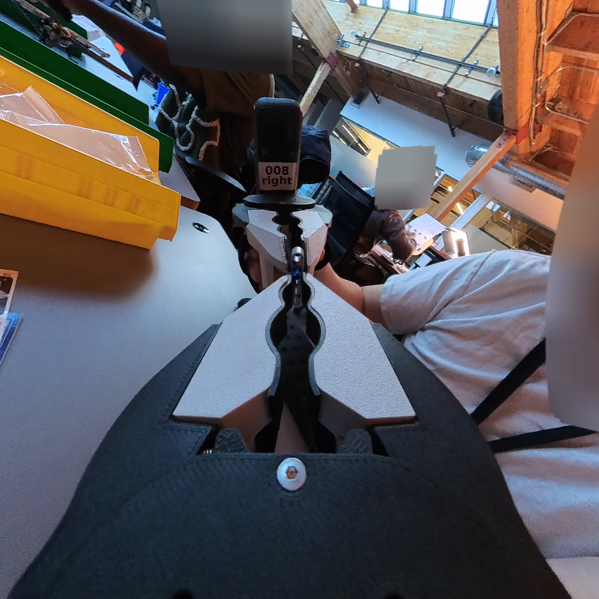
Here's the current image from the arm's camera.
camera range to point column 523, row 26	233.7 centimetres.
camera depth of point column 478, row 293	37.0 centimetres.
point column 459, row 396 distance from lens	33.7 centimetres.
